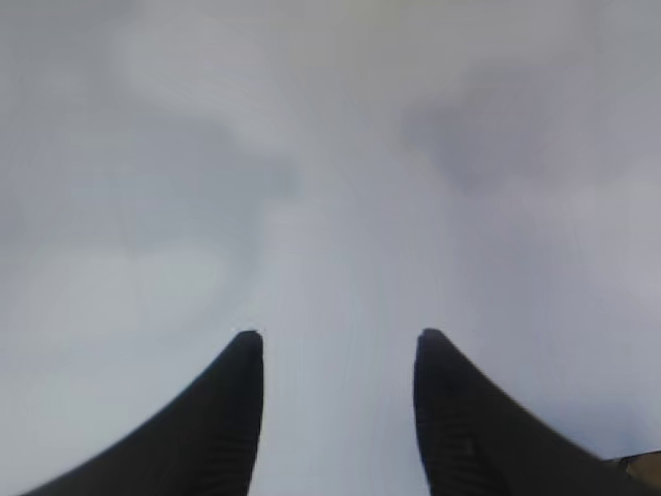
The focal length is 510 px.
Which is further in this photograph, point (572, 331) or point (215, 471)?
point (572, 331)

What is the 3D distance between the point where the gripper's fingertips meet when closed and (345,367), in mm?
166

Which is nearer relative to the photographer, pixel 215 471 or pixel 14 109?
pixel 215 471

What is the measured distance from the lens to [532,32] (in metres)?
0.278

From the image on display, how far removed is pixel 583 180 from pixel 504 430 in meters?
0.242

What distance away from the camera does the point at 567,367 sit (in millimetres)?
288

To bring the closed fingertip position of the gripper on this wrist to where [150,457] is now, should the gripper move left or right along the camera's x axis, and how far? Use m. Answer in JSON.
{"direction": "left", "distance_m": 0.027}

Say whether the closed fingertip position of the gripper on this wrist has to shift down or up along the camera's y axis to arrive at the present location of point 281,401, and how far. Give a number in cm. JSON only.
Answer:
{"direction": "down", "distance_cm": 6.2}

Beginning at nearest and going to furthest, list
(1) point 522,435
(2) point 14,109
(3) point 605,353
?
(1) point 522,435
(2) point 14,109
(3) point 605,353

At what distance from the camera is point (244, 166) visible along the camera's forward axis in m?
0.273

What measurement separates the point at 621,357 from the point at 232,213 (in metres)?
0.231

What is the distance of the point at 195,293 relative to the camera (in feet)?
0.901

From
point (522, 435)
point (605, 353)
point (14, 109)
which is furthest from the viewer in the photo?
point (605, 353)

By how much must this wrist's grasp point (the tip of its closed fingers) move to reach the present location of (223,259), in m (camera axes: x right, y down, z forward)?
(-0.060, -0.016, 0.154)

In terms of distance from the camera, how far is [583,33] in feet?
0.919

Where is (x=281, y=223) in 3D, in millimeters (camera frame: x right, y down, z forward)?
(-27, -4, 275)

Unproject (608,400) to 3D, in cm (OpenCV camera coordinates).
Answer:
(15.7, 9.6, 29.0)

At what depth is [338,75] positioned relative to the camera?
10.77 inches

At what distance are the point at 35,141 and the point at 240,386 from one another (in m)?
0.233

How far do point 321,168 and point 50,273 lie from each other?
0.154m

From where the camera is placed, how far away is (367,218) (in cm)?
27.8

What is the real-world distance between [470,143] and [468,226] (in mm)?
46

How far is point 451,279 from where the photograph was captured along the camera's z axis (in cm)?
28.2

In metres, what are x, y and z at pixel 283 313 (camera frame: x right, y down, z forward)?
(-0.026, 0.045, 0.278)

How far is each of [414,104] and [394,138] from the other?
2.1 cm

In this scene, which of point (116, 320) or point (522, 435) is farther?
point (116, 320)

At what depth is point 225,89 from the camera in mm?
270
